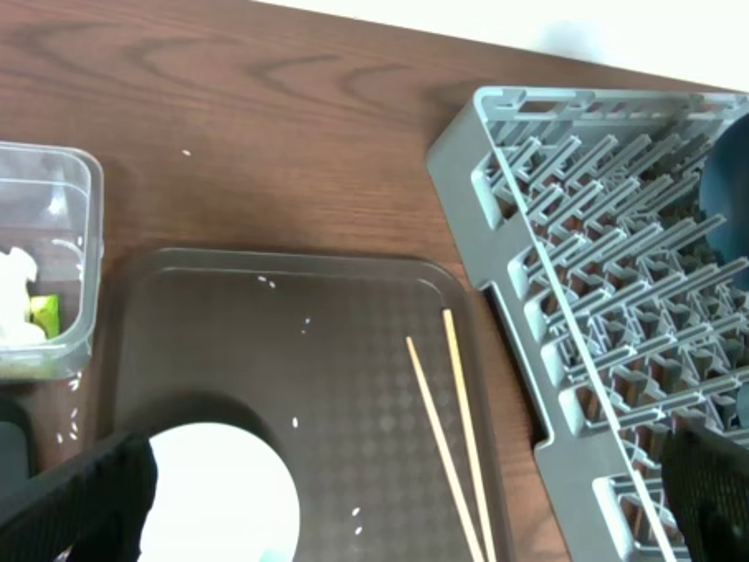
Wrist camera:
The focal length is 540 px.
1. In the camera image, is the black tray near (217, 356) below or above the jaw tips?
above
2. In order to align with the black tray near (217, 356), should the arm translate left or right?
left
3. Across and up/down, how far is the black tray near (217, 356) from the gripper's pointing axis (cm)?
15 cm left / 17 cm down
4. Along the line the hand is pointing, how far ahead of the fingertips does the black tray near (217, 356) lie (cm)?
26 cm
